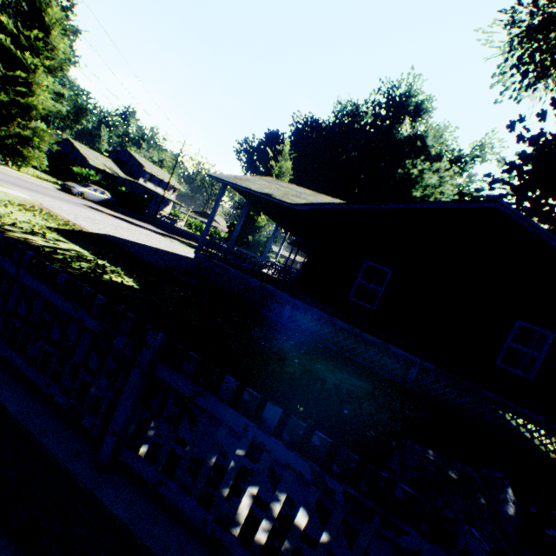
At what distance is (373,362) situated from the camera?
11.2m

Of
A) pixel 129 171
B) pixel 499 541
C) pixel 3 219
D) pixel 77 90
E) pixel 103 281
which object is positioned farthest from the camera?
pixel 129 171

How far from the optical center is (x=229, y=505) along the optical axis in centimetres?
210

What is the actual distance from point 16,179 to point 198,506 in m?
27.2

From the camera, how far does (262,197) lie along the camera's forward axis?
11492 mm

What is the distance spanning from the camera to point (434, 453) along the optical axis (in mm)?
5012

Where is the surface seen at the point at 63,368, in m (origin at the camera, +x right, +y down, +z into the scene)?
(-2.12, 0.90, 2.75)

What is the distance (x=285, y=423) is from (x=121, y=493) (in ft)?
11.3

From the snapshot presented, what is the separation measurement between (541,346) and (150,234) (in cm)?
2476

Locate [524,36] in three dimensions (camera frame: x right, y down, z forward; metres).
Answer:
(11.56, -11.31, 13.05)

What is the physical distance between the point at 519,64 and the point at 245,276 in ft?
51.4

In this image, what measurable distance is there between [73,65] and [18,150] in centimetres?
1022

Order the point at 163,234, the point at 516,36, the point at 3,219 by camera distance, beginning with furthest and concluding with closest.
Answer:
1. the point at 163,234
2. the point at 516,36
3. the point at 3,219

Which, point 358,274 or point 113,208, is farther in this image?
point 113,208

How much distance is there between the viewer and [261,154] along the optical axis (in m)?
54.2

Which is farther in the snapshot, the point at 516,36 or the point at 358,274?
the point at 516,36

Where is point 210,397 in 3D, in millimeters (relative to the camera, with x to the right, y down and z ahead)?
(-526, 932, 2170)

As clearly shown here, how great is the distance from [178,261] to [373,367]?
10888 millimetres

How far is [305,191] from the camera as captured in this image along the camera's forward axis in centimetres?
1557

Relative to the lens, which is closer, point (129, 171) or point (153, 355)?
point (153, 355)

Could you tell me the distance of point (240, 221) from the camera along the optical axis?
15.0 m

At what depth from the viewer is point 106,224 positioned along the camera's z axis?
17219 mm

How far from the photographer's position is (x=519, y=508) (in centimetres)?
464
